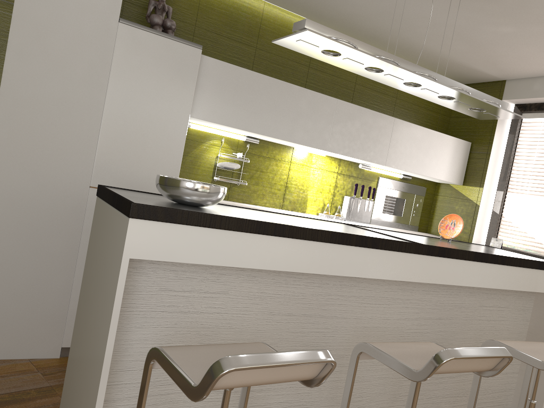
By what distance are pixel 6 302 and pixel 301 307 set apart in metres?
1.71

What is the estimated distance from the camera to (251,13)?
12.1 ft

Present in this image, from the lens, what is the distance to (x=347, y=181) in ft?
14.4

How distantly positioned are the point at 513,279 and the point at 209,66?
7.78 feet

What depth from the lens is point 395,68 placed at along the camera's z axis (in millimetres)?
2408

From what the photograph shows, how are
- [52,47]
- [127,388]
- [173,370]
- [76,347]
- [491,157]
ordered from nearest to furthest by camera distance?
[173,370]
[127,388]
[76,347]
[52,47]
[491,157]

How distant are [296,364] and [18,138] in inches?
84.8

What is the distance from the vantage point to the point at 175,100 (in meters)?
3.02

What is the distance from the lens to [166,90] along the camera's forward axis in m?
2.98

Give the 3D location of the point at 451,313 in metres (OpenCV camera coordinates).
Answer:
(1.10, 0.67, 2.87)

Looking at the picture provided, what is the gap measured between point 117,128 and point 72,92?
32 cm

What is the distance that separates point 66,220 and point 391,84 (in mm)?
2069

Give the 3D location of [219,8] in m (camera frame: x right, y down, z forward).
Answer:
(-0.40, -1.48, 3.56)

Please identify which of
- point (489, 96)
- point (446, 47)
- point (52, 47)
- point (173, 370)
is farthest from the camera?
point (446, 47)

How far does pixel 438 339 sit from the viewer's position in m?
2.84

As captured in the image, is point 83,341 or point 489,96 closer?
point 83,341

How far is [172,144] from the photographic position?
120 inches

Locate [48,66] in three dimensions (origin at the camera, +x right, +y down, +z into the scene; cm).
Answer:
(-125, -77, 264)

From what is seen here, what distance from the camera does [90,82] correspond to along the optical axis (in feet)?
9.04

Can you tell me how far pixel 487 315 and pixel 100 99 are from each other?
2777 mm

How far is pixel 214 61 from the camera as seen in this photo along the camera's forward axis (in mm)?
3251

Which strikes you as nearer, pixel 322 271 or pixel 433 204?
pixel 322 271

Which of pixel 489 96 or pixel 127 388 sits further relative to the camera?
pixel 489 96
